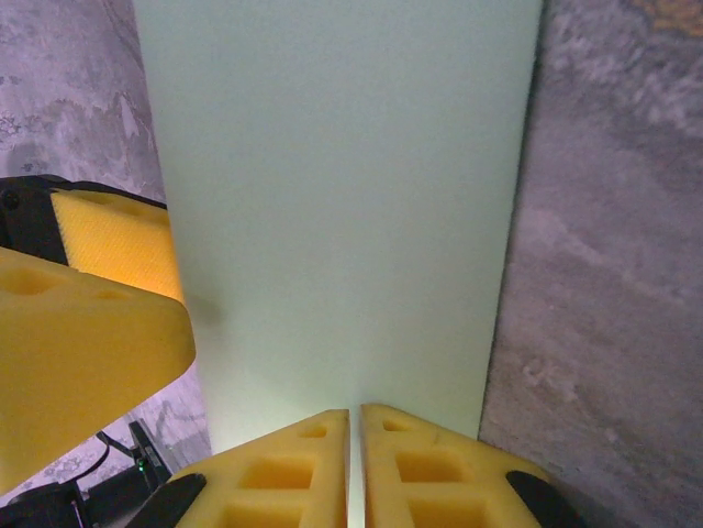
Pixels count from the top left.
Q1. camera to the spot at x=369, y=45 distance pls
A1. 6.4cm.

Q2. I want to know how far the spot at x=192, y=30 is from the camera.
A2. 9.2cm.

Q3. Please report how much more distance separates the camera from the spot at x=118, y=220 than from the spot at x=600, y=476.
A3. 6.7cm.

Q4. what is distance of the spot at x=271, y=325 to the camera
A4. 10.4cm.

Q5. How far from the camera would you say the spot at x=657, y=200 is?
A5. 4.3cm.

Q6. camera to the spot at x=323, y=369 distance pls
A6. 9.7cm.

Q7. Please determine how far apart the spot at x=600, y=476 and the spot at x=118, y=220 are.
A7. 12.9cm.

